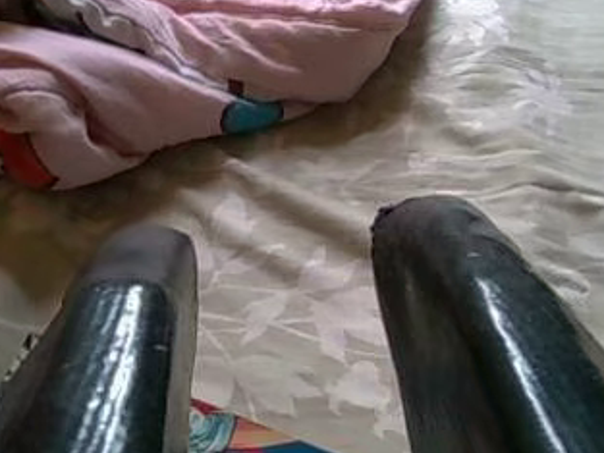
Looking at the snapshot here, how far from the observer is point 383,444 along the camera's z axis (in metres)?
0.335

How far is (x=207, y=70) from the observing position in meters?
0.443

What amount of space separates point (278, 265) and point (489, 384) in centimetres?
33.4

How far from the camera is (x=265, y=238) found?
16.13 inches

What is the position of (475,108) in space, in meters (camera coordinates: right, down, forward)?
(0.104, -0.071, 0.466)

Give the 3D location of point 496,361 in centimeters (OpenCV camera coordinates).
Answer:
(1.7, 1.2, 6.6)

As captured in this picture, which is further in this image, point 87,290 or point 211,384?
point 211,384

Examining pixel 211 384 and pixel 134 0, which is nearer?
pixel 211 384

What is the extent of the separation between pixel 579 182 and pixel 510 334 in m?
0.387

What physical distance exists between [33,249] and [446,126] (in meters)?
0.245

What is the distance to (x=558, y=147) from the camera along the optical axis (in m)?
0.446

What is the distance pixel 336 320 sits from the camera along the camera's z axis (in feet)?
1.237

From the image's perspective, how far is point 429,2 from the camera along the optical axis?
0.535m

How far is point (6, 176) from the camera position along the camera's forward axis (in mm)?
432

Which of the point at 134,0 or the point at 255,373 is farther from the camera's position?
the point at 134,0

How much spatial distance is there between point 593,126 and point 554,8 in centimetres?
11.6

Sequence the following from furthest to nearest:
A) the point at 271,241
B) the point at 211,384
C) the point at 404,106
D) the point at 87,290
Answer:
the point at 404,106 → the point at 271,241 → the point at 211,384 → the point at 87,290

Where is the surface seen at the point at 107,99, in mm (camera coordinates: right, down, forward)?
(-103, -67, 400)

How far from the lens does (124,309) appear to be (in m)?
0.069

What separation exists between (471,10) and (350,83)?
124 mm

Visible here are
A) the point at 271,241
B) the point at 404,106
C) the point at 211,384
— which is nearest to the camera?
the point at 211,384

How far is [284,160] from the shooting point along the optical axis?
1.461 feet

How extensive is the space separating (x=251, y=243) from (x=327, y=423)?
0.109 m
